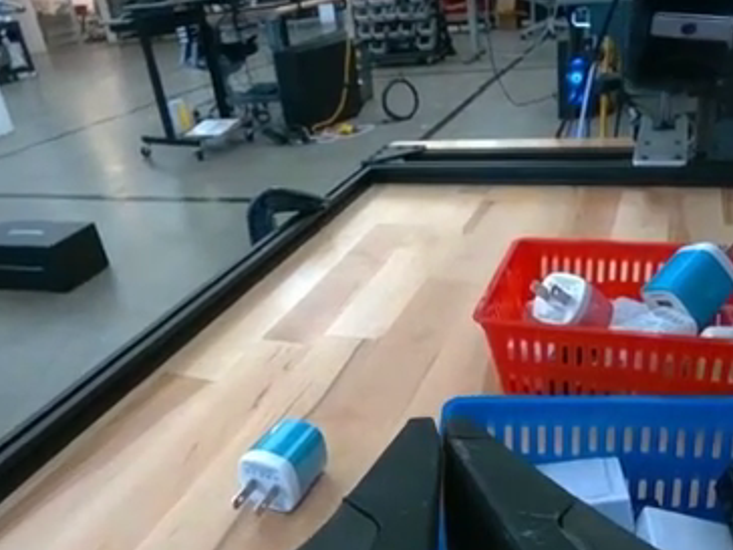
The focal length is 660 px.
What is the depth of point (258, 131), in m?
4.409
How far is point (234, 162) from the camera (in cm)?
395.2
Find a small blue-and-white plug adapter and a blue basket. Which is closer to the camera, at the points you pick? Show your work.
Small blue-and-white plug adapter: at (282, 464), depth ≈ 30.4 cm
Blue basket: at (677, 440), depth ≈ 26.6 cm
Depths: 26.6 < 30.4
Closer to the camera: blue basket
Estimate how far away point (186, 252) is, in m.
2.889
